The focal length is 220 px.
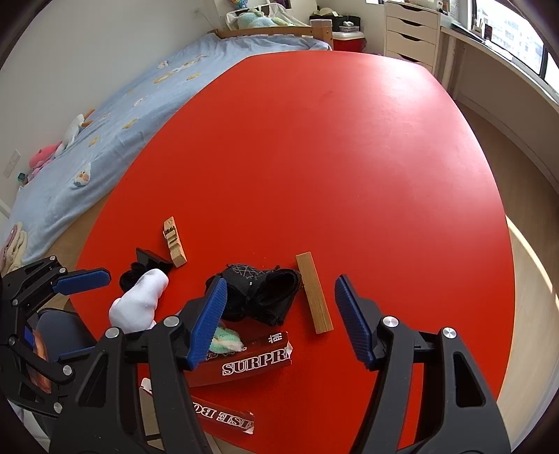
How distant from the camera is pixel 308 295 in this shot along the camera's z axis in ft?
0.47

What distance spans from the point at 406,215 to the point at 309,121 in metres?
0.17

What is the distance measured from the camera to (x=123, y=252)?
0.645ft

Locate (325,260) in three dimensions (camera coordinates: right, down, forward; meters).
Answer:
(0.035, 0.025, 0.159)

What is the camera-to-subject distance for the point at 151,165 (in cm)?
26.9

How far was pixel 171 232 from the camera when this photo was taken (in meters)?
0.19

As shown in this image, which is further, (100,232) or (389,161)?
(100,232)

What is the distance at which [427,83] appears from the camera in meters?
0.29

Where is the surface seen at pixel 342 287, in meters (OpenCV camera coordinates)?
(0.032, 0.031, 0.102)

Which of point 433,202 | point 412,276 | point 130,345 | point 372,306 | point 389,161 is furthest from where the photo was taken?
point 389,161

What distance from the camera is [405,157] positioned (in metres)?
0.20

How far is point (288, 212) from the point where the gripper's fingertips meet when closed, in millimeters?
75

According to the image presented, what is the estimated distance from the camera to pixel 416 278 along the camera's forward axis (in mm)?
136

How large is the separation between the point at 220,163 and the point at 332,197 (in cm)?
13.3

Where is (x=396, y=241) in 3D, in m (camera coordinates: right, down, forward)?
(0.095, 0.012, 0.155)

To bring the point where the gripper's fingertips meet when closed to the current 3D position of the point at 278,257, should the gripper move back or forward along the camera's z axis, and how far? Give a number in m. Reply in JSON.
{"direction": "forward", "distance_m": 0.037}

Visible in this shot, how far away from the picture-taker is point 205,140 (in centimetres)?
26.8

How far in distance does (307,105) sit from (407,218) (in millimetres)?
212

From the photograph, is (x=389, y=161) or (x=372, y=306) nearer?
(x=372, y=306)

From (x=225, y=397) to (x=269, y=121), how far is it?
0.30 m

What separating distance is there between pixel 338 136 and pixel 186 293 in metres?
0.23

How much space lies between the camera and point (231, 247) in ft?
0.58

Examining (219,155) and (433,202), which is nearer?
(433,202)

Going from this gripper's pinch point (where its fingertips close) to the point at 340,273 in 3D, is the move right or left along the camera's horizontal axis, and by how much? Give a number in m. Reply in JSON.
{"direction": "right", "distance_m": 0.044}

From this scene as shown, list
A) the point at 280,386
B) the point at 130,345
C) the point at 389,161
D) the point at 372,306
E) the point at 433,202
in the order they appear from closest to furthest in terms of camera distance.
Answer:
the point at 130,345 → the point at 372,306 → the point at 280,386 → the point at 433,202 → the point at 389,161

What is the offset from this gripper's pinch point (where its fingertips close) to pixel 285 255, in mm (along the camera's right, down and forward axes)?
(4, -14, 37)

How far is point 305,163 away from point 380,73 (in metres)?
0.32
